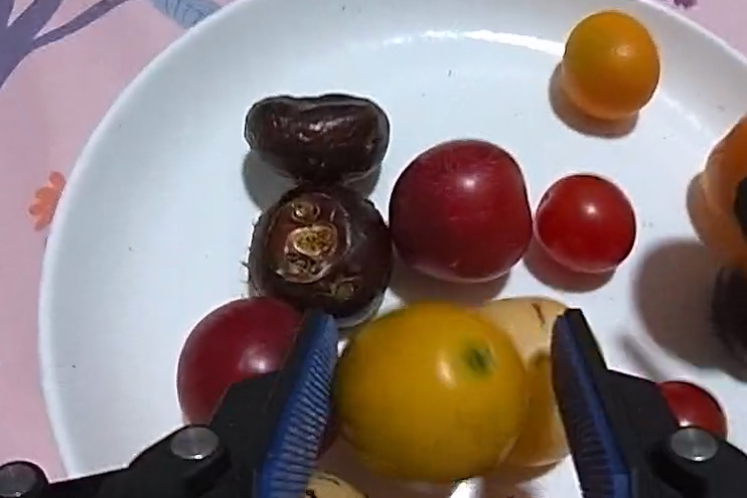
Would the round yellow citrus fruit at <431, 390> need a longer hook than the dark wrinkled fruit at <336, 136> to pull it in to the camera? Return JSON.
Answer:
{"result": "no"}
Starting a slow upward pan at the bottom of the picture, which would a viewer see before the other: the dark wrinkled fruit at <336, 136> or the round yellow citrus fruit at <431, 390>? Return JSON.
Answer:
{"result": "the round yellow citrus fruit"}
Which of the dark wrinkled fruit at <336, 136> or the round yellow citrus fruit at <431, 390> could a straight wire from the camera reach using the shorter length? Return JSON.
Answer:
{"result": "the round yellow citrus fruit"}
